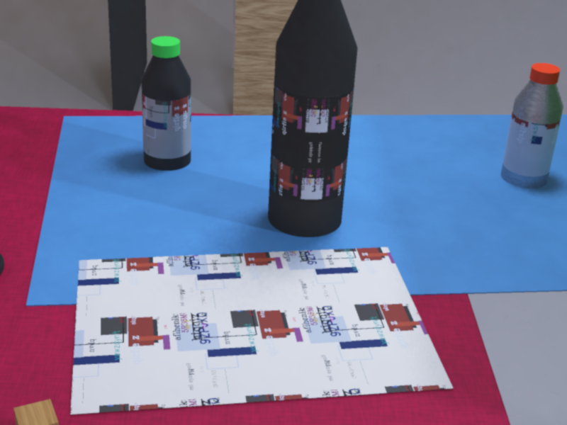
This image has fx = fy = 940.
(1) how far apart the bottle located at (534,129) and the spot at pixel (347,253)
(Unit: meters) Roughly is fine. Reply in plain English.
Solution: The distance is about 0.26 metres.
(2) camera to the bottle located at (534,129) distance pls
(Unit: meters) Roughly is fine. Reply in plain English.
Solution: Roughly 1.01 metres.
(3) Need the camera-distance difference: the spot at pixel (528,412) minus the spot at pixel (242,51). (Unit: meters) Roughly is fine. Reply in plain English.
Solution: -0.88 metres.
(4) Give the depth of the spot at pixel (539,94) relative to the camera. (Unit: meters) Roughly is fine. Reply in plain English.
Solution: I'd say 1.00 metres.
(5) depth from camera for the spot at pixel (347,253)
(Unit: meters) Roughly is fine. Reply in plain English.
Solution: Roughly 0.91 metres.
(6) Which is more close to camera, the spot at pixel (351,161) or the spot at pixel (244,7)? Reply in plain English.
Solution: Closer: the spot at pixel (351,161)
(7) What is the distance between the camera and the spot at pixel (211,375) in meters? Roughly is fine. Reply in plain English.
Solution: I'd estimate 0.75 metres.
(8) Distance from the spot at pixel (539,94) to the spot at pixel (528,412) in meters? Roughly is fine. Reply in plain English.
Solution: They're about 0.85 metres apart.
